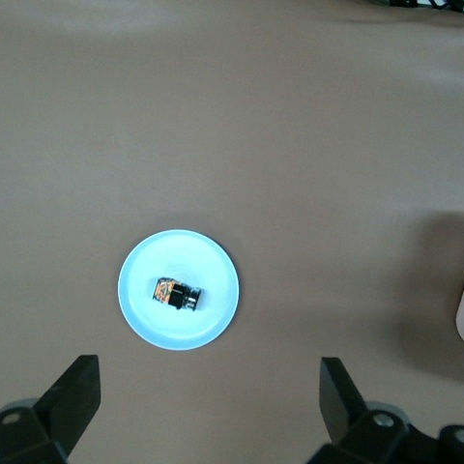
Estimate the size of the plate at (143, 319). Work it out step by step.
Real span ≈ 18.7 cm
Edge pixels: (178, 229), (178, 350)
Apparent span = 350 - 229 = 121 px
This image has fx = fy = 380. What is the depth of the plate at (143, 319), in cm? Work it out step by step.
Distance = focal length · real span / apparent span = 380 · 18.7 / 121 = 58.7 cm
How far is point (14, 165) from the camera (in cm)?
59.2
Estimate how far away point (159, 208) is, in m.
0.589
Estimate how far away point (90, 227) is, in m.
0.594
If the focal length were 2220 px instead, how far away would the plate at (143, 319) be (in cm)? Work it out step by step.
Distance = focal length · real span / apparent span = 2220 · 18.7 / 121 = 343.1 cm
